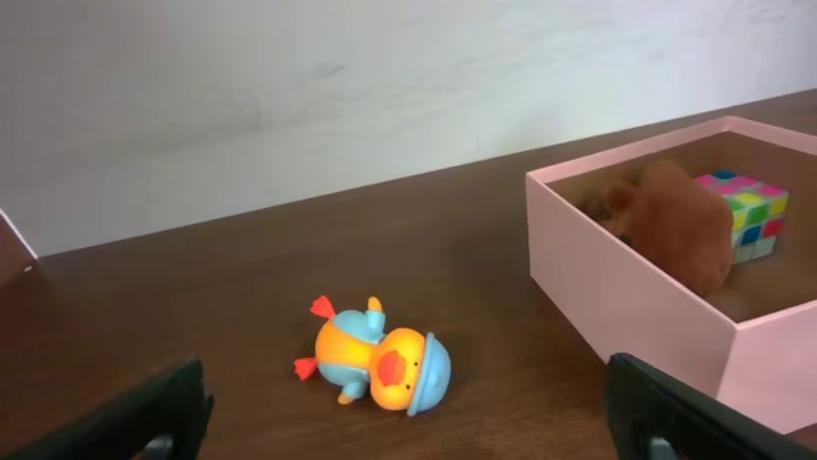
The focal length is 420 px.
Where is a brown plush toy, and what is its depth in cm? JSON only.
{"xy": [670, 215], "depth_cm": 28.0}
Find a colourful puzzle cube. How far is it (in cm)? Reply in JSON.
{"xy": [756, 199], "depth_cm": 30.7}
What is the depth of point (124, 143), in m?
0.55
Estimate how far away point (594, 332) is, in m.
0.29
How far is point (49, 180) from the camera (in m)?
0.56
